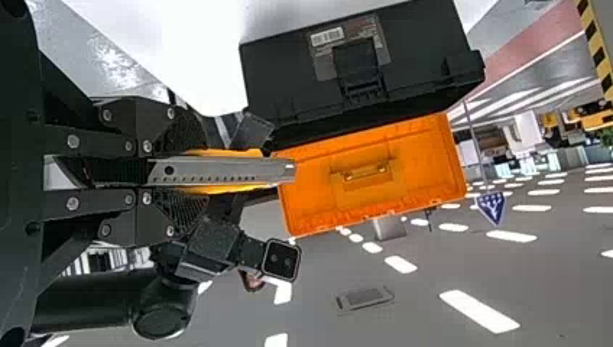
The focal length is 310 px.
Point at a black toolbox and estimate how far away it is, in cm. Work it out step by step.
Pixel: (373, 68)
Edges: (249, 98), (467, 46)
Size in the image = sqrt((467 - 249)^2 + (98 - 46)^2) = 224 px
True size: about 32.4 cm
Depth = focal length * true size / size in the image = 310 * 32.4 / 224 = 44.8 cm
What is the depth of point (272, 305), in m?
4.96
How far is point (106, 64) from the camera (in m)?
1.79
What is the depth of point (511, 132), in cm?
845.1
